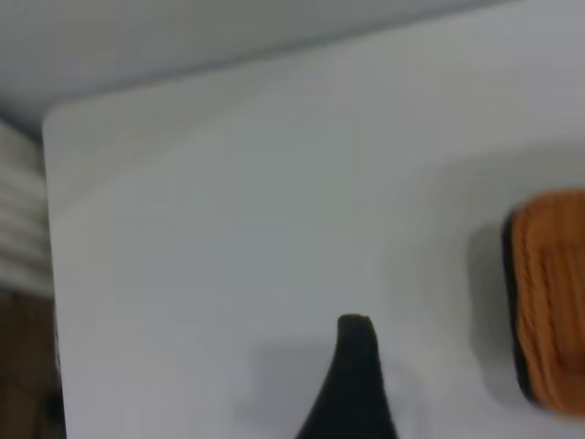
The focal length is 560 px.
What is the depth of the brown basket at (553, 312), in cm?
51.8
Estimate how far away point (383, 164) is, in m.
0.662
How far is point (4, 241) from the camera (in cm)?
74.8
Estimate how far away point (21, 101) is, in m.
0.715
